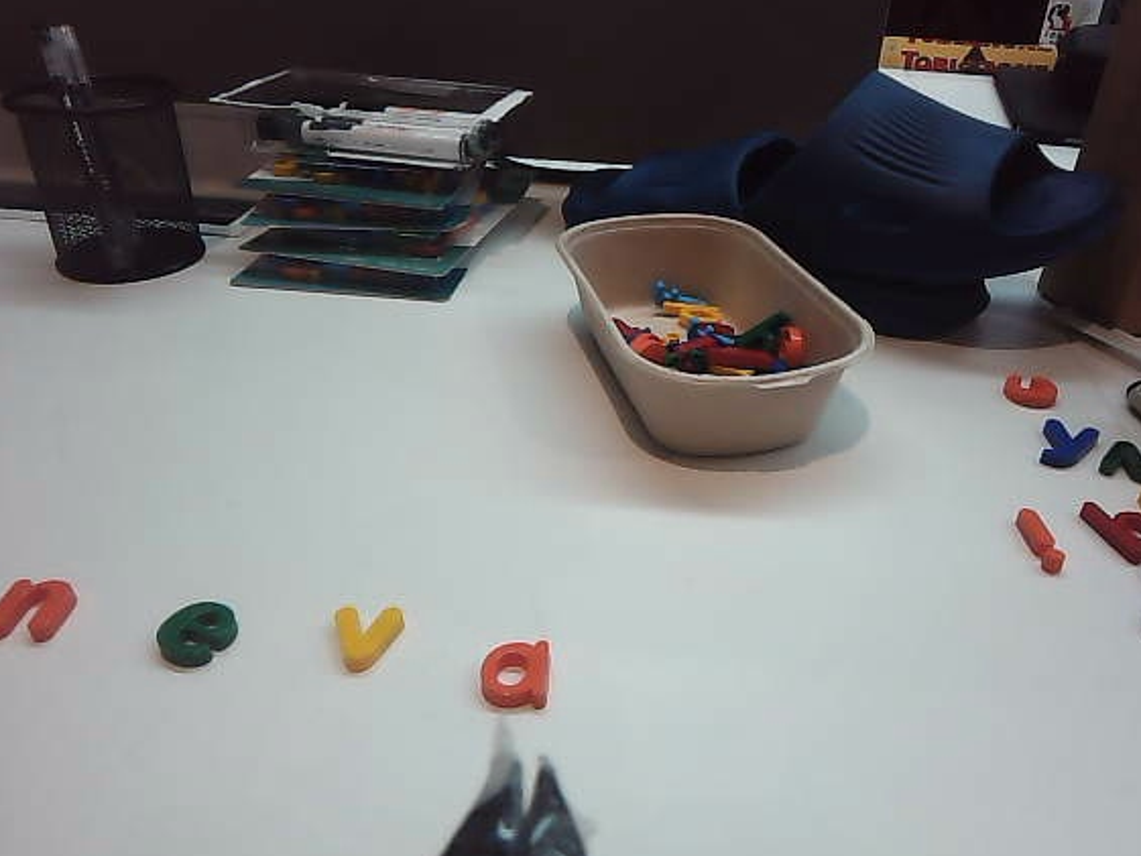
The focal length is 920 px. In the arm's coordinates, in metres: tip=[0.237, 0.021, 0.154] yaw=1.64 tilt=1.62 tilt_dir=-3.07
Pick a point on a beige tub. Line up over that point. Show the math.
Beige tub: at (714, 340)
Going straight down, the gripper lands: below the picture
Gap right in the picture ≈ 0.053 m
Gap up in the picture ≈ 0.340 m
Picture right, in the arm's axes = (cos(yaw), sin(yaw)) = (cos(1.64), sin(1.64)) = (-0.069, 0.998)
Picture up, in the arm's axes = (-sin(yaw), cos(yaw)) = (-0.998, -0.069)
Move = gap right · picture right + gap up · picture up = 0.053 · (-0.069, 0.998) + 0.340 · (-0.998, -0.069) = (-0.343, 0.029) m
New position = tip + move = (0.237, 0.021) + (-0.343, 0.029) = (-0.106, 0.050) m
Length of the move = √((-0.343)² + 0.029²) = 0.344 m
Already lined up (within 0.02 m)? 0.344 ≥ 0.02, so no
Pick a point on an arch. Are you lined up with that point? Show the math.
Arch: at (29, 600)
Going straight down, the gripper lands: below the picture
Gap right in the picture ≈ -0.189 m
Gap up in the picture ≈ 0.177 m
Picture right, in the arm's axes = (cos(yaw), sin(yaw)) = (cos(1.64), sin(1.64)) = (-0.069, 0.998)
Picture up, in the arm's axes = (-sin(yaw), cos(yaw)) = (-0.998, -0.069)
Move = gap right · picture right + gap up · picture up = -0.189 · (-0.069, 0.998) + 0.177 · (-0.998, -0.069) = (-0.164, -0.201) m
New position = tip + move = (0.237, 0.021) + (-0.164, -0.201) = (0.073, -0.180) m
Length of the move = √((-0.164)² + (-0.201)²) = 0.259 m
Lined up (within 0.02 m)? 0.259 ≥ 0.02, so no
